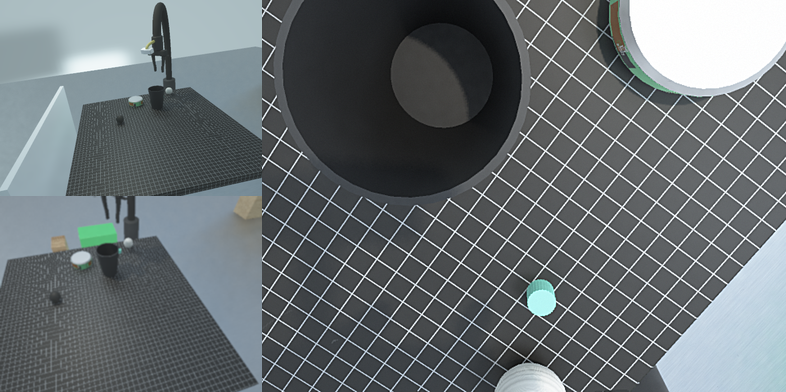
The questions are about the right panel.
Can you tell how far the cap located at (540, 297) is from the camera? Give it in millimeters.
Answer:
299 millimeters
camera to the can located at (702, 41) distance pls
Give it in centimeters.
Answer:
25 centimeters
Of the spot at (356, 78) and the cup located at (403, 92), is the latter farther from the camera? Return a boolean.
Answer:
true
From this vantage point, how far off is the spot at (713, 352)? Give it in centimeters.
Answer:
127 centimeters
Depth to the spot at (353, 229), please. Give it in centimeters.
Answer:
30 centimeters
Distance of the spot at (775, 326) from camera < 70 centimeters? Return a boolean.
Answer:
false
